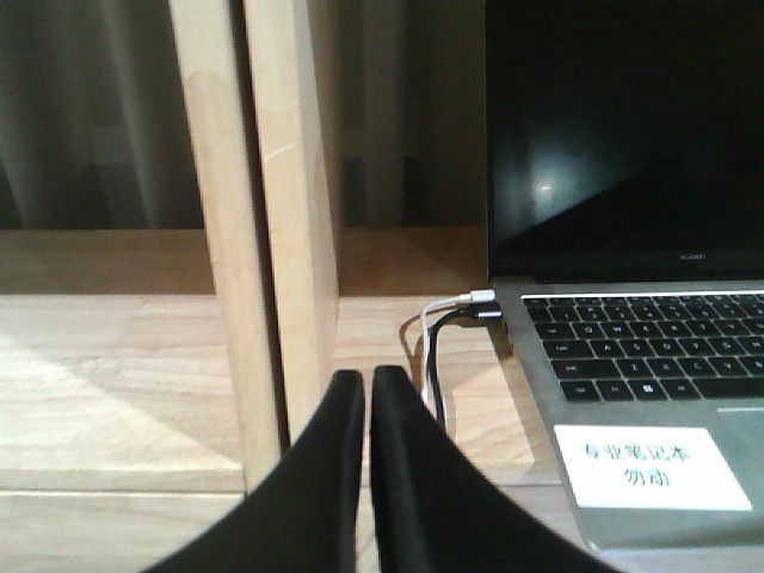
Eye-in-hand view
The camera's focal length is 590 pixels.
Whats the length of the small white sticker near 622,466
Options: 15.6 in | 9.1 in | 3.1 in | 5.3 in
3.1 in
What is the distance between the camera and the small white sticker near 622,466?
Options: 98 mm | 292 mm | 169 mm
292 mm
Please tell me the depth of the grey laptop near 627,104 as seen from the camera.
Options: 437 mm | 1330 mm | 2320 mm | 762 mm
437 mm
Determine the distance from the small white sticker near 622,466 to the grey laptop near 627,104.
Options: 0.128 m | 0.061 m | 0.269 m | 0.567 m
0.269 m
